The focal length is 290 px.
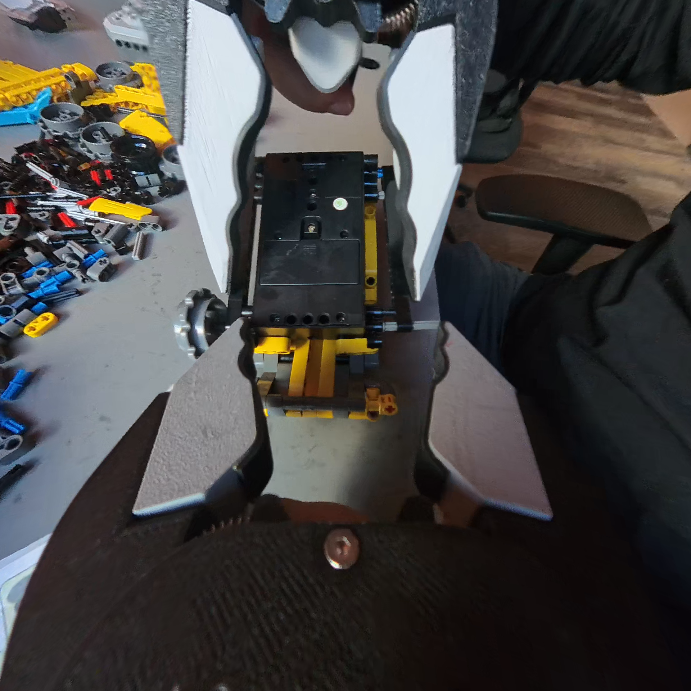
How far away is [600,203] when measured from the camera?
37.8cm

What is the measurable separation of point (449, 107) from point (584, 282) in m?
0.236

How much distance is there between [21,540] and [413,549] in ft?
0.574

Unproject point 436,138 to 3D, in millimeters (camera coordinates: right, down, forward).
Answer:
(35, -79, 111)

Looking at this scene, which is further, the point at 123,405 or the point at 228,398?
the point at 123,405

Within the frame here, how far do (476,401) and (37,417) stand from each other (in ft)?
0.671

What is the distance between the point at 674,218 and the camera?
0.708 ft

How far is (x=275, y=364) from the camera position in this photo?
0.155m

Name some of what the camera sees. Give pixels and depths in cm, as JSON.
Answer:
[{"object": "grey knob wheel", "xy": [194, 321], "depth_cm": 14.0}, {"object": "black battery box", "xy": [310, 243], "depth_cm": 15.0}, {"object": "grey table", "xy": [112, 374], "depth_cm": 16.2}, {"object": "chair", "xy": [560, 209], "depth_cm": 36.3}]

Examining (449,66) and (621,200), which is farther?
(621,200)

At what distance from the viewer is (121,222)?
0.678 feet

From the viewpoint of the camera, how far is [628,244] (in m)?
0.367

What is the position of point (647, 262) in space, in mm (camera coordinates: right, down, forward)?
(219, -60, 210)

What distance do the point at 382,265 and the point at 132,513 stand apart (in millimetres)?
182

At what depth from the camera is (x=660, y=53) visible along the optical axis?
0.229m

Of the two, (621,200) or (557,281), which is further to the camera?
(621,200)

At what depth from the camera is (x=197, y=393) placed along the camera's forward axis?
8.7cm

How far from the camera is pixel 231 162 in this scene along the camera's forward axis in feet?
0.371
